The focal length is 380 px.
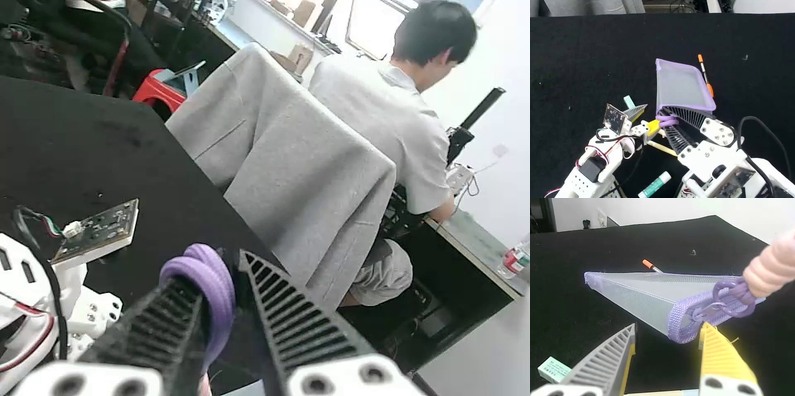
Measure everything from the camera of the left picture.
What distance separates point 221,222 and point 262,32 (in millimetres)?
2138

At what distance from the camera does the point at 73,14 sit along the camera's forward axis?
166.3 cm

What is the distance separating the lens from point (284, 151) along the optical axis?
2.484 ft

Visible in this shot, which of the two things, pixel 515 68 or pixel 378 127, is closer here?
pixel 378 127

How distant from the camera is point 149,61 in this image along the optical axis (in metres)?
1.786

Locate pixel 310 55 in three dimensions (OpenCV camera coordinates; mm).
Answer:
(295, -827, 2222)

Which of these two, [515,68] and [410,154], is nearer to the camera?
[410,154]

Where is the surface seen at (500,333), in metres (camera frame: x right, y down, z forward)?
(0.896, 0.517, 1.396)

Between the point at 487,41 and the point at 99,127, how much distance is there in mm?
1855

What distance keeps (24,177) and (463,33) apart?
3.142 feet

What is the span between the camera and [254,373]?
42.7 centimetres

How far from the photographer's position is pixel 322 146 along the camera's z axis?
0.718 metres

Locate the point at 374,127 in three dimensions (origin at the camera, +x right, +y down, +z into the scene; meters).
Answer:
(0.265, -0.159, 0.869)

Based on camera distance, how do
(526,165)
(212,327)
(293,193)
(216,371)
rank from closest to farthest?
(212,327) → (216,371) → (293,193) → (526,165)

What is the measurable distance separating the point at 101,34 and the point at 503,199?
195.9 cm

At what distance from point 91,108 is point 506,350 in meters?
1.600

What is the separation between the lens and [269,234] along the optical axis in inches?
31.60

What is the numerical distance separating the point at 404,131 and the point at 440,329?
90.8 centimetres

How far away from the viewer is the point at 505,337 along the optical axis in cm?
139.5

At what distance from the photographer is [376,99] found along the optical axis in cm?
88.1

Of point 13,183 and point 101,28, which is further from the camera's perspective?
point 101,28

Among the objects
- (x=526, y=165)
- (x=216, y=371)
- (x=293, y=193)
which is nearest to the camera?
(x=216, y=371)

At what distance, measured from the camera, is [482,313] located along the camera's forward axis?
1316mm
